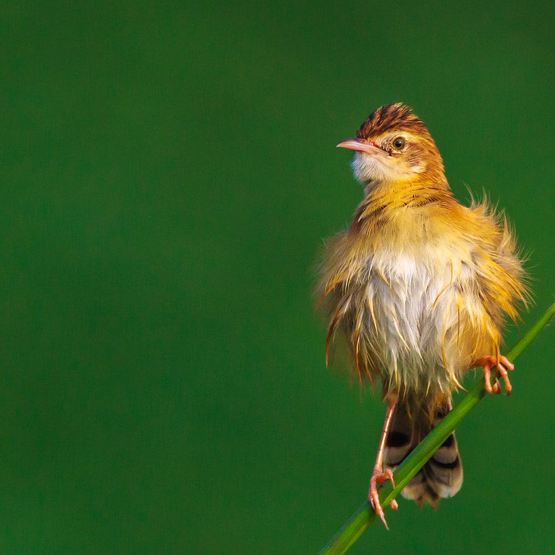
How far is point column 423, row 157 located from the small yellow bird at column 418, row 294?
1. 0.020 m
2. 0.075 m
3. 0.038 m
3
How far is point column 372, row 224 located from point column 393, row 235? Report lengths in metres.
0.007 m
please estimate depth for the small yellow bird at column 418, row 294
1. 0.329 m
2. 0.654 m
1
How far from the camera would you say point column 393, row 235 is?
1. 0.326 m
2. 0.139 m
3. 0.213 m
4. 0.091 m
1
